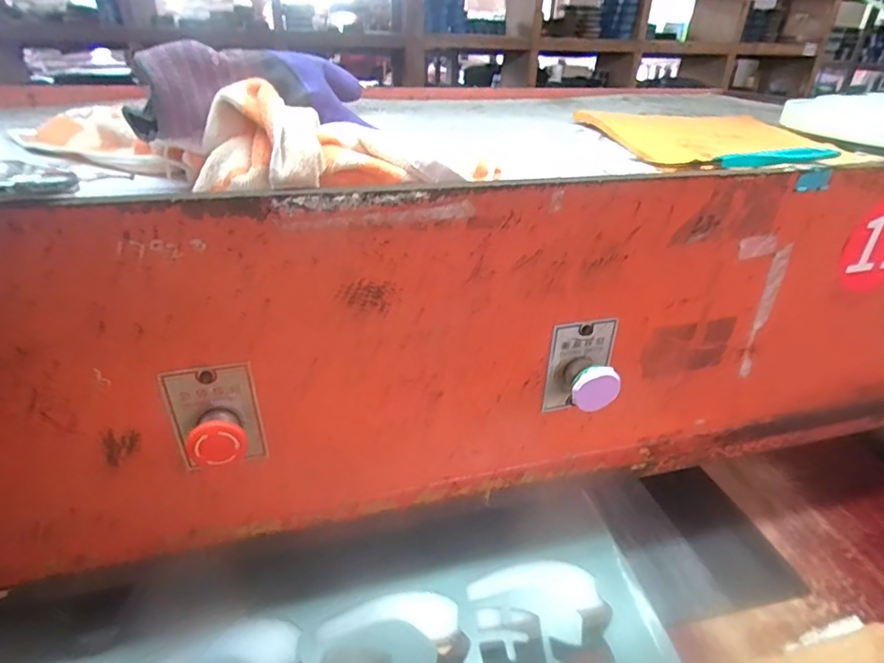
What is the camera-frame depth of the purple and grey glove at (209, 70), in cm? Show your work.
Edge pixels: (122, 108), (362, 87)
Actual size across the line of sight ≈ 16.9 cm
Apparent size = √((362 - 122)² + (108 - 87)²) = 241 px
Focal length ≈ 520 px
Depth = focal length × actual size / apparent size = 520 × 16.9 / 241 = 36.5 cm
